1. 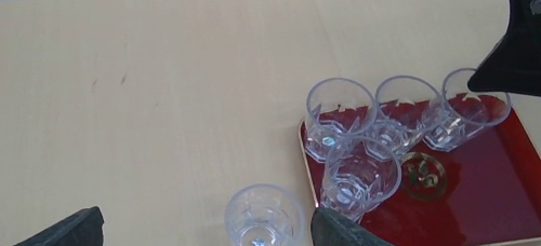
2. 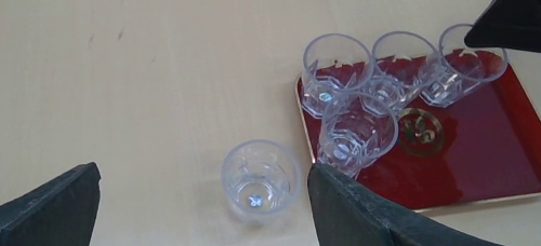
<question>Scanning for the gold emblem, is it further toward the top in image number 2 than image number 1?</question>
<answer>Yes</answer>
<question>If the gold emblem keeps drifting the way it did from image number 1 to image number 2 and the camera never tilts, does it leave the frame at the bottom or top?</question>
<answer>Top</answer>
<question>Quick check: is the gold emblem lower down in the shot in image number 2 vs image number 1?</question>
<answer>No</answer>
